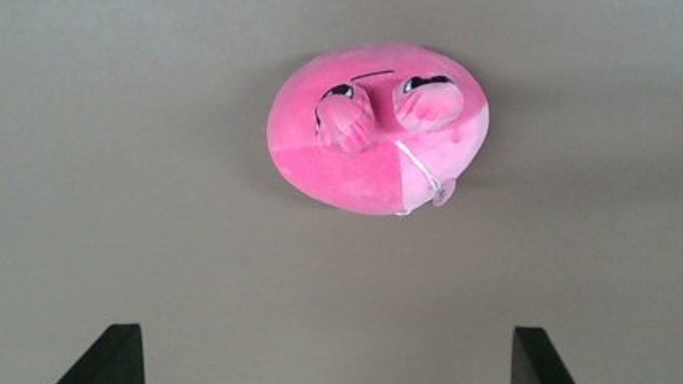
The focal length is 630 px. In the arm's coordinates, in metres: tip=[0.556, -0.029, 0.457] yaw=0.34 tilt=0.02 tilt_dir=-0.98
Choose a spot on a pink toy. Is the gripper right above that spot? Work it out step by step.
Pink toy: at (378, 125)
Going straight down, the gripper lands at: (352, 163)
Error right in the picture ≈ 0.020 m
Error up in the picture ≈ 0.031 m
Picture right, in the arm's axes = (cos(yaw), sin(yaw)) = (cos(0.34), sin(0.34)) = (0.943, 0.333)
Picture up, in the arm's axes = (-sin(yaw), cos(yaw)) = (-0.333, 0.943)
Move = error right * picture right + error up * picture up = 0.020 * (0.943, 0.333) + 0.031 * (-0.333, 0.943) = (0.009, 0.036) m
New position = tip + move = (0.556, -0.029) + (0.009, 0.036) = (0.565, 0.007) m
Distance to move = sqrt(0.009^2 + 0.036^2) = 0.037 m
Lined up (within 0.02 m)? 0.037 >= 0.02, so no
